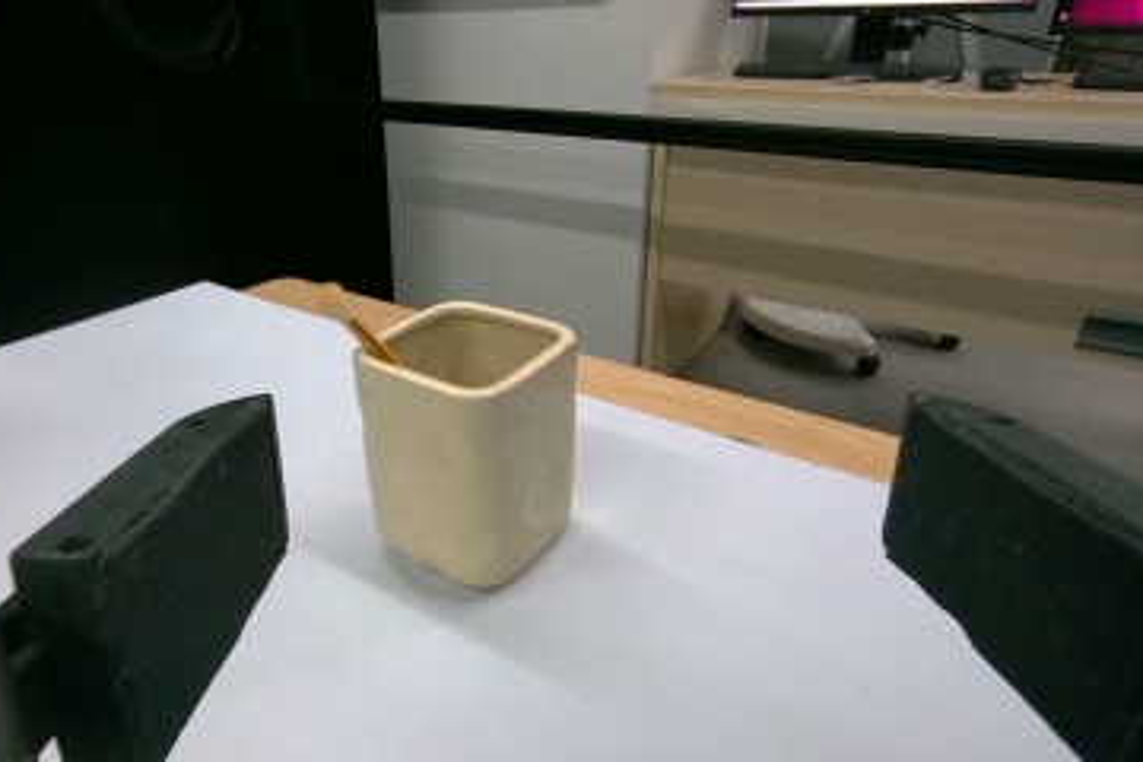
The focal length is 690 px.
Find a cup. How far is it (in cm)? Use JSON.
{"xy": [468, 407], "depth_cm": 26.5}
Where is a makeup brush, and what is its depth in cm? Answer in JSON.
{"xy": [376, 344], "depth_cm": 30.1}
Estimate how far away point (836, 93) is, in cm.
121.4
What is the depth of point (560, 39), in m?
1.431
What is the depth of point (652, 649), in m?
0.287
